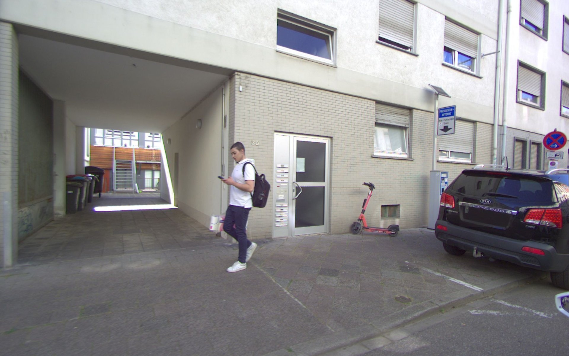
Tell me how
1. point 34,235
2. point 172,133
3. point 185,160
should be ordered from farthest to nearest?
1. point 172,133
2. point 185,160
3. point 34,235

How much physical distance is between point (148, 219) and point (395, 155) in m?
6.95

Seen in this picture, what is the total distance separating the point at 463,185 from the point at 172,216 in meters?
7.20

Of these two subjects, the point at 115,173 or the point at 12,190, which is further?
the point at 115,173

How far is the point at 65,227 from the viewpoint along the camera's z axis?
648 centimetres

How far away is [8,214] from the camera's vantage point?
4075 millimetres

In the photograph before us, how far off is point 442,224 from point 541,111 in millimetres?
11349

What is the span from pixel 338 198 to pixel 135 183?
49.8ft

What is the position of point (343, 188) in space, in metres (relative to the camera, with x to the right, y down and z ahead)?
(1.35, 0.19, 7.01)

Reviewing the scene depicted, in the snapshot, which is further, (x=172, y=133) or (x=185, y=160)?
(x=172, y=133)

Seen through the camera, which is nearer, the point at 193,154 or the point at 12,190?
the point at 12,190

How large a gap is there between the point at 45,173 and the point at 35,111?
5.19ft

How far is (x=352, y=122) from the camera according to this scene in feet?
23.3

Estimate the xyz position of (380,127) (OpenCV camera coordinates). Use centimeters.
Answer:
(262, -143, 817)

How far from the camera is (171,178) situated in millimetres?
11604

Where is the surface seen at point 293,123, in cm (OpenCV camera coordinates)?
(15, -116, 625)

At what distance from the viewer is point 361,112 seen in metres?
7.21

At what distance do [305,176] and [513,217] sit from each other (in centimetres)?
465

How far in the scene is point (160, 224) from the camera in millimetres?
7100

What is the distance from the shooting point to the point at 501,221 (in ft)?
14.2

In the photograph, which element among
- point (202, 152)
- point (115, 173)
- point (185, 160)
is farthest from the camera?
point (115, 173)

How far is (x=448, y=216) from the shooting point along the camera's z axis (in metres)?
4.82

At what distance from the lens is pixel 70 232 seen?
240 inches
